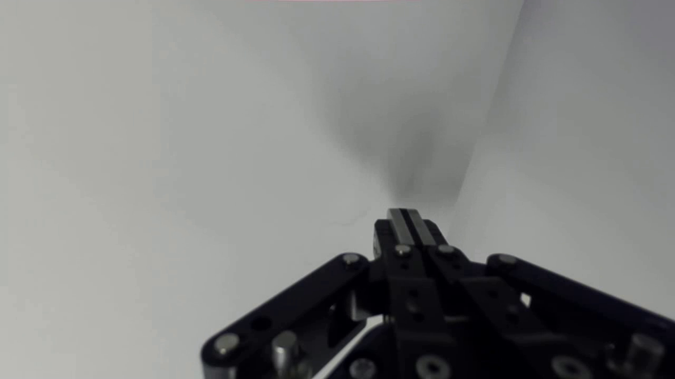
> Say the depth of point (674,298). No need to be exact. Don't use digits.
Forty-seven centimetres.
